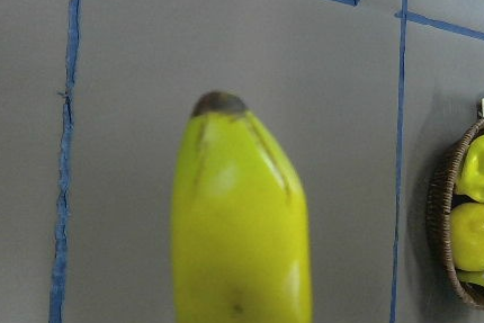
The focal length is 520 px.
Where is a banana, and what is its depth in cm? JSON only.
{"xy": [240, 222], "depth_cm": 12.0}
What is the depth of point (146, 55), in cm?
37.4
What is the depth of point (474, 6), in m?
0.69
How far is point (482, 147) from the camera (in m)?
0.59
